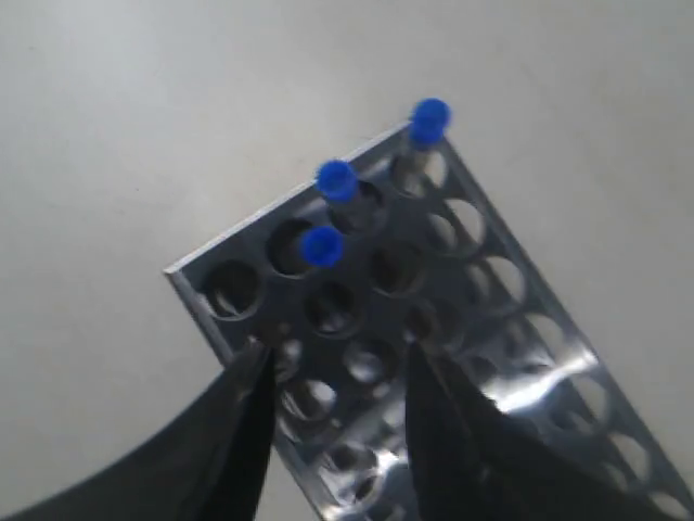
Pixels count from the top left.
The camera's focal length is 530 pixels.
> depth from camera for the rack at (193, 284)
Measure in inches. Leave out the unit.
7.1
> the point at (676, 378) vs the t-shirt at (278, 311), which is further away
not found
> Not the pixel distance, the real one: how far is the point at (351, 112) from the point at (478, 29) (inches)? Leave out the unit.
3.2
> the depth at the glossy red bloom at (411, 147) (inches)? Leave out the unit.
can't see any glossy red bloom
